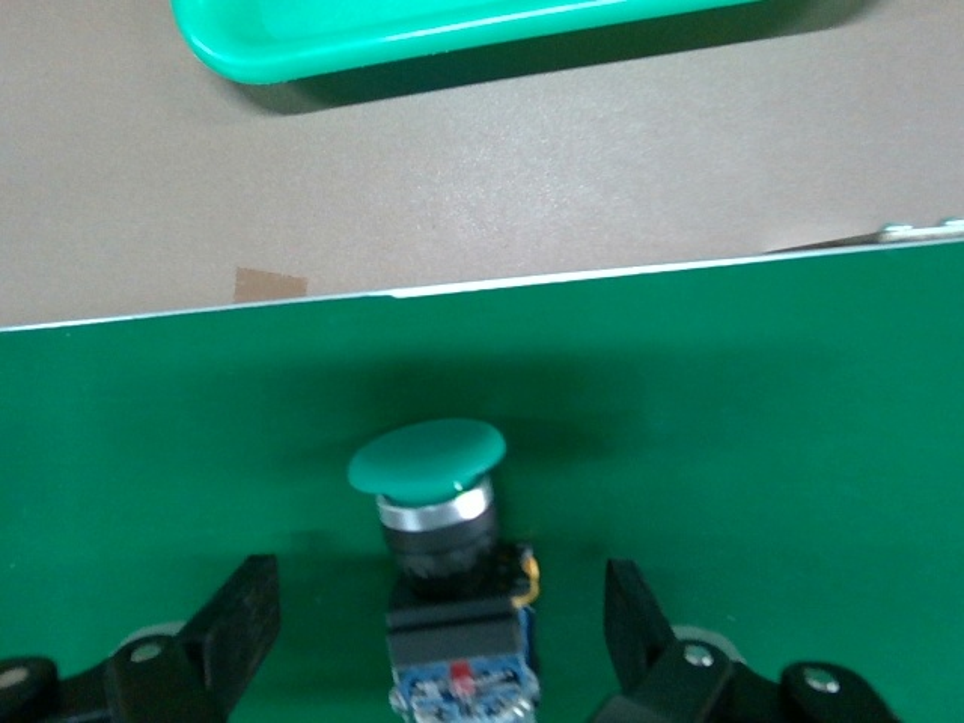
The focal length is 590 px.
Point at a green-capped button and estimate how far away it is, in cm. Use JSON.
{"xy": [419, 466], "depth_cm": 14.2}
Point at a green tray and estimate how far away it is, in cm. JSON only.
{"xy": [256, 41], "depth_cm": 20.4}
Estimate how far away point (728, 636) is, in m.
0.16
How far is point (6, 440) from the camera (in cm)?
16.9
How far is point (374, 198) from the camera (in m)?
0.22
